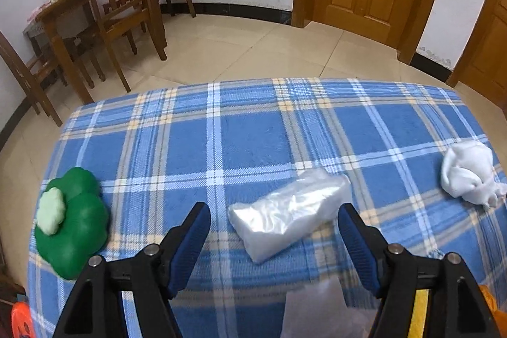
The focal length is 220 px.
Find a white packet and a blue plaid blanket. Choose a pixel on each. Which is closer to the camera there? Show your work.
White packet: at (268, 225), depth ≈ 11.3 cm
Blue plaid blanket: at (217, 143), depth ≈ 17.3 cm
Depths: 11.3 < 17.3
Answer: white packet
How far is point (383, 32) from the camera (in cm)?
142.7
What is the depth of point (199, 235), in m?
0.097
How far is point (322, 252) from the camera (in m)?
0.126
